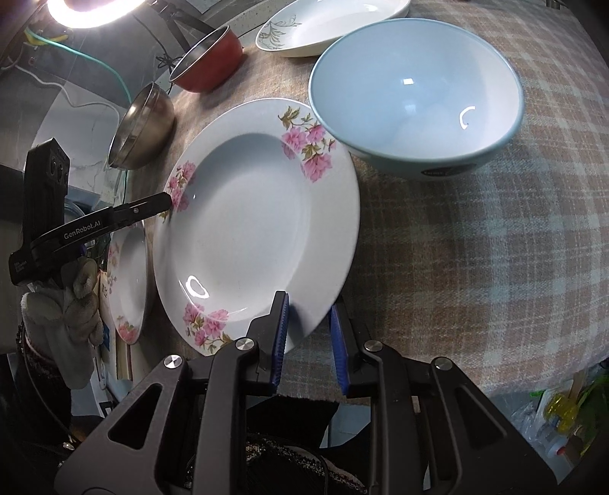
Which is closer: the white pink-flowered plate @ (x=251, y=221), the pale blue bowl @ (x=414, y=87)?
pale blue bowl
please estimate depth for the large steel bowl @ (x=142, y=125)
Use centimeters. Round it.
22
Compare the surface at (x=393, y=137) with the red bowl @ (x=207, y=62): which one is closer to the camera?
surface at (x=393, y=137)
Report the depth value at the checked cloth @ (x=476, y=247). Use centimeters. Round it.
11
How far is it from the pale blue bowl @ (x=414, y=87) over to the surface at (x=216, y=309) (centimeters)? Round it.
21
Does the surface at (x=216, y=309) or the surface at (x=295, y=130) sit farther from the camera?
surface at (x=216, y=309)
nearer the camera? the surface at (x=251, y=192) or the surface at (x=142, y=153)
surface at (x=251, y=192)
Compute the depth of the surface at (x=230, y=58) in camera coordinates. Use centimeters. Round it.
21
